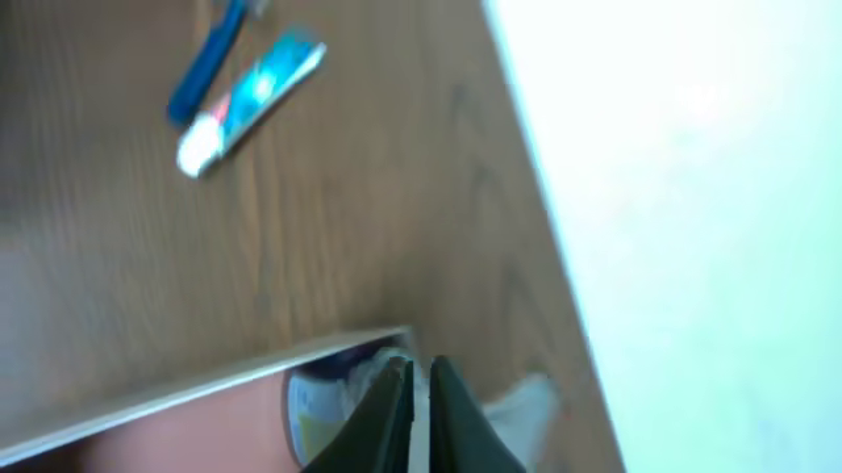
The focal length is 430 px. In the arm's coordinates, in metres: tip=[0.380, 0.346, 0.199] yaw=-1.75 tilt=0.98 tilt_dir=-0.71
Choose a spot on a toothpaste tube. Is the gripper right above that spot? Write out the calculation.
Toothpaste tube: pixel (220, 125)
Spot straight below the gripper: (208, 394)
Error right in the image ≈ -0.027 m, after correcting for the viewing angle (in raw pixels, the point is right of the landing spot)
Error up in the image ≈ 0.159 m
Image right, in the arm's axes = (cos(yaw), sin(yaw)) = (cos(-1.75), sin(-1.75)) = (-0.178, -0.984)
Image up, in the arm's axes = (-sin(yaw), cos(yaw)) = (0.984, -0.178)
Move = error right × image right + error up × image up = -0.027 × (-0.178, -0.984) + 0.159 × (0.984, -0.178) = (0.161, -0.002) m
Goal = tip + move = (0.380, 0.346) + (0.161, -0.002) = (0.541, 0.344) m
Length of the move = √(0.161² + (-0.002)²) = 0.161 m
Lined up (within 0.02 m)? 0.161 ≥ 0.02, so no
